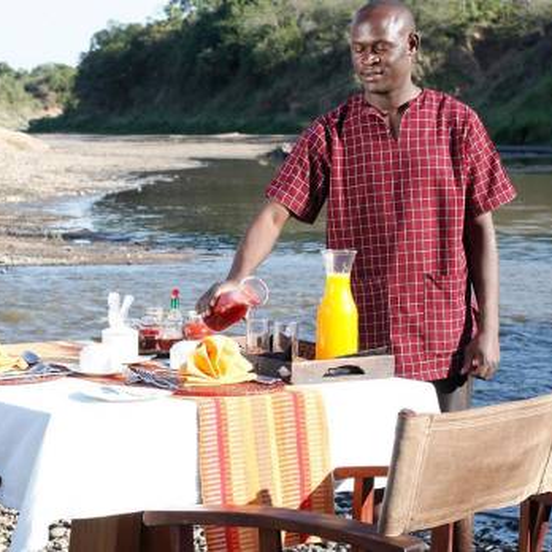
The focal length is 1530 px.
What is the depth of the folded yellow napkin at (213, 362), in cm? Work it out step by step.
Opposite edges: (179, 370), (253, 367)
Physical span: about 16.8 cm
Apparent span = sqrt((253 - 179)^2 + (370 - 367)^2) = 74 px
Distance from the camera = focal length * physical span / apparent span = 1530 * 16.8 / 74 = 347.4 cm
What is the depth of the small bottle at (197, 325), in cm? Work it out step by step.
Opposite edges: (182, 331), (213, 331)
Physical span: about 8.0 cm
Apparent span = 213 - 182 = 31 px
Distance from the camera = focal length * physical span / apparent span = 1530 * 8.0 / 31 = 394.8 cm
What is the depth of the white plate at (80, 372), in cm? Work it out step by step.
Opposite edges: (70, 373), (157, 365)
Physical span: about 20.7 cm
Apparent span = sqrt((157 - 70)^2 + (373 - 365)^2) = 87 px
Distance from the camera = focal length * physical span / apparent span = 1530 * 20.7 / 87 = 364.0 cm
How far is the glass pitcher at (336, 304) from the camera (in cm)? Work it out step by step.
Opposite edges: (337, 249), (336, 358)
Physical span: about 25.5 cm
Apparent span = sqrt((337 - 336)^2 + (358 - 249)^2) = 109 px
Distance from the camera = focal length * physical span / apparent span = 1530 * 25.5 / 109 = 357.9 cm
